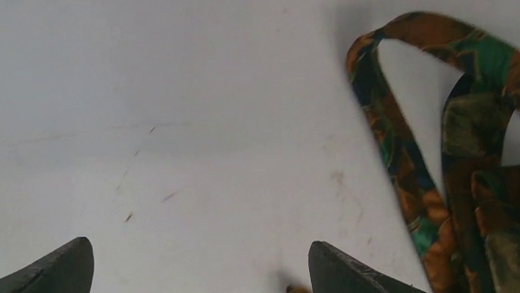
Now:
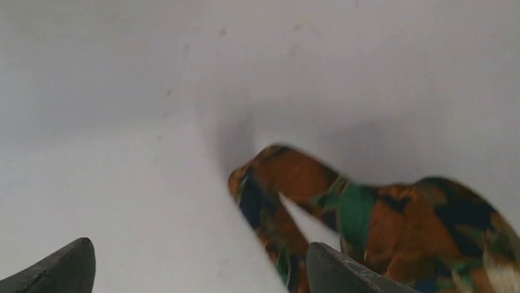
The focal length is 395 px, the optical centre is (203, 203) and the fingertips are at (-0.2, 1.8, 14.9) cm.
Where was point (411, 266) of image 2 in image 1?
out of view
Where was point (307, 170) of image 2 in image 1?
[441, 25]
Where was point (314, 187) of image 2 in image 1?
[449, 36]
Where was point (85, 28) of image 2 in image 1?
out of view
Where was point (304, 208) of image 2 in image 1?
[437, 55]
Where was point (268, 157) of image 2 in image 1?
[398, 21]
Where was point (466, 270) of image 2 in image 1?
out of view
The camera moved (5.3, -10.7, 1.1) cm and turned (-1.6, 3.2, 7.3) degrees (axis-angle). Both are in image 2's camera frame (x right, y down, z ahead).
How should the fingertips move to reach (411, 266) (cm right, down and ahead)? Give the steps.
In image 1: out of view, so can't triangulate
Depth by eye ~ 19.2 cm
Right of the camera = (x - centre x) * depth / focal length = (411 - 203) * 19.2 / 395 = 10.1 cm
Down from the camera = (y - centre y) * depth / focal length = (266 - 203) * 19.2 / 395 = 3.1 cm
From the fingertips = (right, down, depth) - fingertips = (10.1, 3.1, 19.2) - (-0.2, 1.8, 14.9) = (10.3, 1.3, 4.3) cm
Between the fingers? no
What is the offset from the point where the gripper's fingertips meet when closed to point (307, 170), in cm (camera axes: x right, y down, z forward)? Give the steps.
In image 1: (441, 25)
Lens distortion: small
Corrected for the turn = (441, 25) rotated by (1.6, -3.2, -7.3) degrees = (390, -10)
Disparity in y = -10 - 170 = -180 px
Pixels from centre = -10 - 203 = -213 px
Depth = (focal length * move down - pixels from centre * move ahead) / disparity = (395 * (-10.7) - (-213) * 1.1) / (-180) = (-4226.5 - (-234.3)) / (-180) = -3992.2 / (-180) = 22.2 cm
Right of the camera = (x - centre x) * depth / focal length = (307 - 203) * 22.2 / 395 = 5.8 cm
Down from the camera = (y - centre y) * depth / focal length = (170 - 203) * 22.2 / 395 = -1.9 cm
From the fingertips = (right, down, depth) - fingertips = (5.8, -1.9, 22.2) - (-0.2, 1.8, 14.9) = (6.0, -3.7, 7.3) cm
Between the fingers? no
